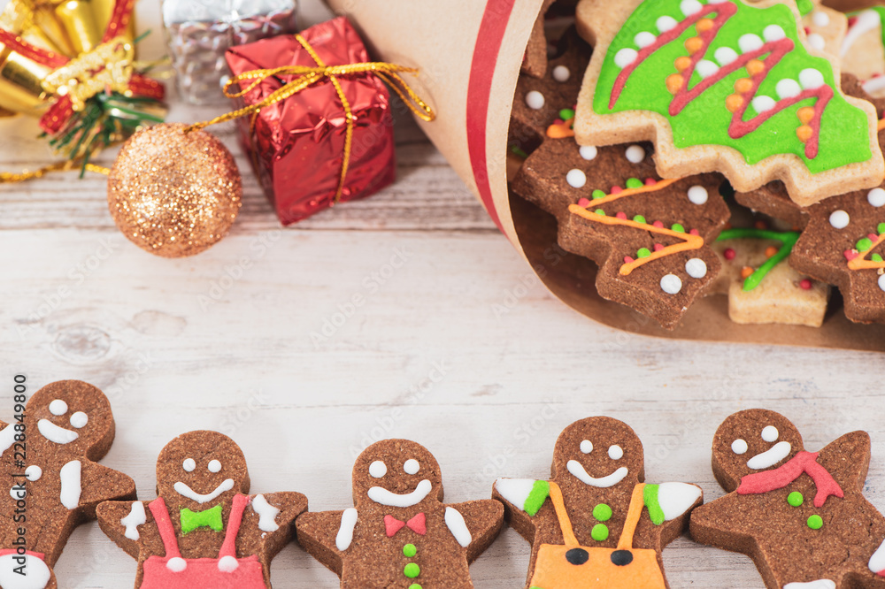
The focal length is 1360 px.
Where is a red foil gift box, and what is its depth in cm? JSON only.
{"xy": [316, 123], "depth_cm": 40.8}
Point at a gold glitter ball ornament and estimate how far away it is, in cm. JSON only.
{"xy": [173, 190], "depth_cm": 40.1}
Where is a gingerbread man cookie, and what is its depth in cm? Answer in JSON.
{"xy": [203, 519], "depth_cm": 36.9}
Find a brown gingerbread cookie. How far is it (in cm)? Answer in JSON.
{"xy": [629, 222], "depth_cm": 39.9}
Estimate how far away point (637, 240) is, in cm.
39.9
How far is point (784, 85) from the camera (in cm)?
39.9
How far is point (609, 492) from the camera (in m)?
0.38
